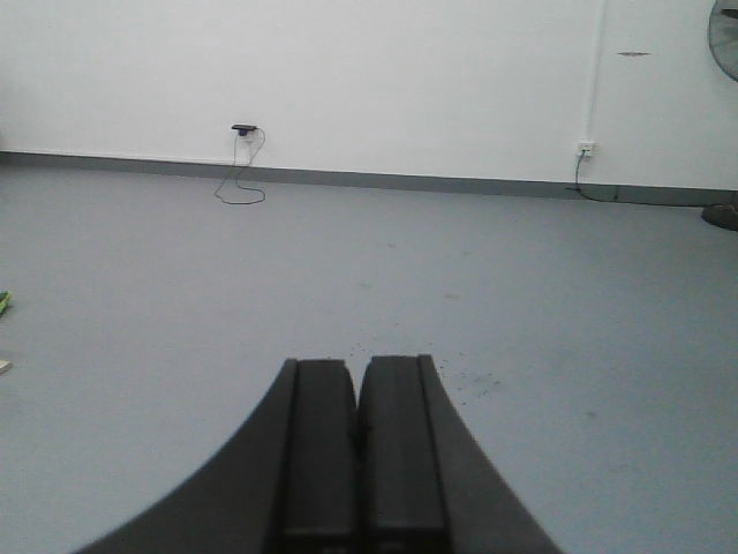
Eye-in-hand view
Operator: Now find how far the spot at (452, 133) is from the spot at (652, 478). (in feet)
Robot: 8
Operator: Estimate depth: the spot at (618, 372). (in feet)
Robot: 6
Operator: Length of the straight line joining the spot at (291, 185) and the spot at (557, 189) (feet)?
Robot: 5
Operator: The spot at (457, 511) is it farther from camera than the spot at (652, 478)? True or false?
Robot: False.
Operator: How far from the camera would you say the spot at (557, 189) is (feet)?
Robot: 11
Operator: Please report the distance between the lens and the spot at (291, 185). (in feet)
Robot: 12
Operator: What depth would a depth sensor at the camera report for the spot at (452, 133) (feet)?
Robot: 11
